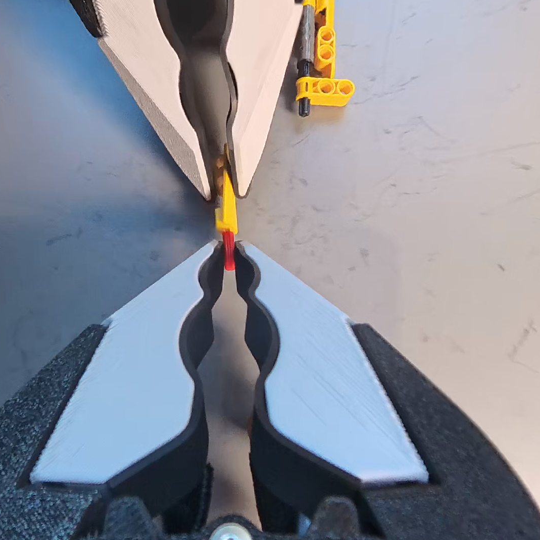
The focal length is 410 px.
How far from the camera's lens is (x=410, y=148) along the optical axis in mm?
180

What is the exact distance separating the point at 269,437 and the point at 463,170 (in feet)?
0.497

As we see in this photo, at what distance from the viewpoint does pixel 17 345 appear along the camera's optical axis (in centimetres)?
15.0

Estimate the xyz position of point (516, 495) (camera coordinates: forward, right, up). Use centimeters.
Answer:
(6.4, 3.6, -3.4)

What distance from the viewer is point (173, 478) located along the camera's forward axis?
6.7 cm

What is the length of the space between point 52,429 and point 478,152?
185mm

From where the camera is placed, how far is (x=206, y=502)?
0.141 metres

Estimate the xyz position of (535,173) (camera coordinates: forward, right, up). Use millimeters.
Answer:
(180, 107, 39)

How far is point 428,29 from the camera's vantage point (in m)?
0.195

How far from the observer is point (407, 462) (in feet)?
0.220

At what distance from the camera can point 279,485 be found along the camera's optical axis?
0.241 ft

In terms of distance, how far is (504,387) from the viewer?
0.518ft

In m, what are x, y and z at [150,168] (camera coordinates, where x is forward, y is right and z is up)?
(0.171, -0.053, 0.043)

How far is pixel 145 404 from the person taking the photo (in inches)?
2.87
